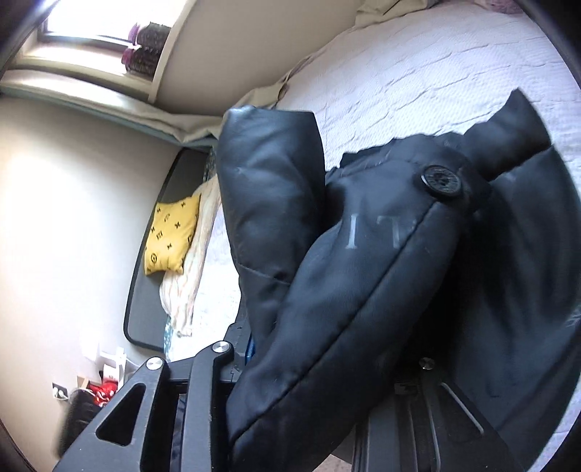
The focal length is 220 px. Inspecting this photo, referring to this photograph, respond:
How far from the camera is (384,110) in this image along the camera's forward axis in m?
0.258

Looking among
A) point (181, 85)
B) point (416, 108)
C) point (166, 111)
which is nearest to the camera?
point (416, 108)

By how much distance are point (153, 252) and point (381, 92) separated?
3.099ft

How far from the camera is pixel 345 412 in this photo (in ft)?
0.165

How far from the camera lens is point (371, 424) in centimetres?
4.7

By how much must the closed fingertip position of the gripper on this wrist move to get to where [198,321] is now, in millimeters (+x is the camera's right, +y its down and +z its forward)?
(-288, 188, 490)

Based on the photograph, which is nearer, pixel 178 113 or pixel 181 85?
pixel 181 85

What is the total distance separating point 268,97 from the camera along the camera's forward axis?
61.4cm

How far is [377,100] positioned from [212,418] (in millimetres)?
389

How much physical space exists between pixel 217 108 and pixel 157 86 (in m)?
0.320

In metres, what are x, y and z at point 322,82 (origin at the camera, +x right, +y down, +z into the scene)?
(0.075, -0.400, 0.427)

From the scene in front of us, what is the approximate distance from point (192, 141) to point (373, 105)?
822 mm

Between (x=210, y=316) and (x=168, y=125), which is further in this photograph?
(x=168, y=125)

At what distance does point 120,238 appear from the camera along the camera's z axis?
865mm

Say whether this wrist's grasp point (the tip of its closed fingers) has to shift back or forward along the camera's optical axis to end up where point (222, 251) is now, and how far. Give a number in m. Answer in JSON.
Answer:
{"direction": "forward", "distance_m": 0.481}

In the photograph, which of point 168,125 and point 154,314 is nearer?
point 168,125

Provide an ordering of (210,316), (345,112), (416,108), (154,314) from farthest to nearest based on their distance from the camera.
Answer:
(154,314) > (210,316) > (345,112) > (416,108)

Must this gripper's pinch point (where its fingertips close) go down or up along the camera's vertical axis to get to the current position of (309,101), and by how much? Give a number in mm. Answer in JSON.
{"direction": "up", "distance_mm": 382}

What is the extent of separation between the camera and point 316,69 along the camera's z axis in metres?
0.479

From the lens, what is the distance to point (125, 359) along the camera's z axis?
0.822 meters

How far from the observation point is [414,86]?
21.6 cm

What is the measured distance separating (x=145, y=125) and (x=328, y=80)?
82.9 cm

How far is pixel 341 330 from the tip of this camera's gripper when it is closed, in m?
0.078

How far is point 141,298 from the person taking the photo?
907 mm

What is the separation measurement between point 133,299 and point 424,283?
1196mm

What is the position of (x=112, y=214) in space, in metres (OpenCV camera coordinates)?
(-0.890, -0.171, 0.840)

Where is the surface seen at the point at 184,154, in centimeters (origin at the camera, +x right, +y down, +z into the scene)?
(-58.5, -51.4, 104.0)
